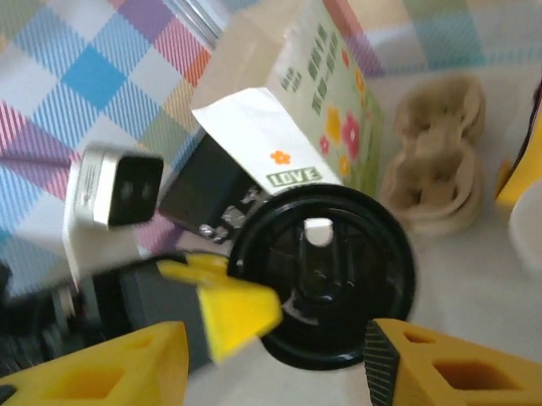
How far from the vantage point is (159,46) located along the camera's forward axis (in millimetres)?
798

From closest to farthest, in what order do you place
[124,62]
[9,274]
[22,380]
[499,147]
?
[22,380] < [9,274] < [499,147] < [124,62]

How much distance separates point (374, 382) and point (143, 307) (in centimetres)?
13.0

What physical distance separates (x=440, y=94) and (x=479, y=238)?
200 mm

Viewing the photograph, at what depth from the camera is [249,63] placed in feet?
1.415

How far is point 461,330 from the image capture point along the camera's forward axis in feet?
1.356

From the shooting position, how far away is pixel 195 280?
0.612ft

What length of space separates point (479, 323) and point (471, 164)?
0.166 meters

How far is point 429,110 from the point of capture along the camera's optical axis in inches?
21.27

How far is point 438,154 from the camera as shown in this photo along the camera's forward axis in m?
0.464

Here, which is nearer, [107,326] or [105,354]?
[105,354]

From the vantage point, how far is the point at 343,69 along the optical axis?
0.515 metres

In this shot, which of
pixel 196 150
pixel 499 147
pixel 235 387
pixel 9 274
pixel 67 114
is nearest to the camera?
pixel 9 274

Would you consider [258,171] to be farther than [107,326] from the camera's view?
Yes

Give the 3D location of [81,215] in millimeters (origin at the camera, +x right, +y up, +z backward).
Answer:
(-98, -6, -205)

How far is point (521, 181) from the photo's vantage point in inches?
16.40

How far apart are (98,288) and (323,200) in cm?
11.4

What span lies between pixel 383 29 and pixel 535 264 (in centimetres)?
49.5

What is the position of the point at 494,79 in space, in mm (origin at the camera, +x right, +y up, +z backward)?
(320, 177, -558)

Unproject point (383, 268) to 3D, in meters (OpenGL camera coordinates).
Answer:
(0.054, -0.031, -0.189)

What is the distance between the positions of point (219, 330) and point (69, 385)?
11.0 cm

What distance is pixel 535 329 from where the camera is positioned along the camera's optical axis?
375mm

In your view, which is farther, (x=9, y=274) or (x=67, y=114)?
(x=67, y=114)
